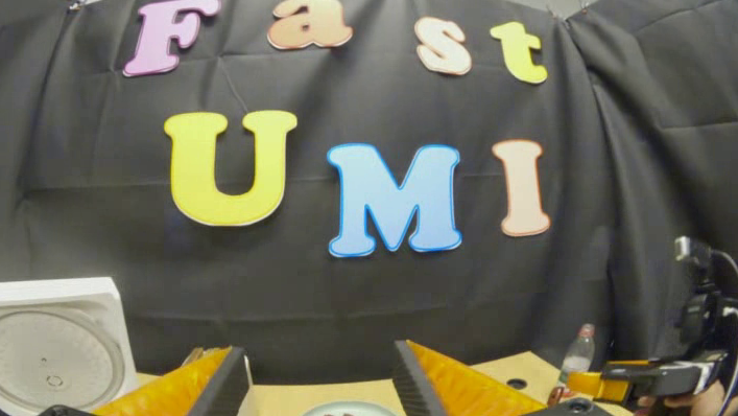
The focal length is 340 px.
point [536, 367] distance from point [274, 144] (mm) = 1005
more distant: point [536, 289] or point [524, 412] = point [536, 289]
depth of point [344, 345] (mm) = 838
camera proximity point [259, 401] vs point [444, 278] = point [259, 401]
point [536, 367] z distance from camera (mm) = 761
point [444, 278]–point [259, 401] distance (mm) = 602
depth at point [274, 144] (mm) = 814
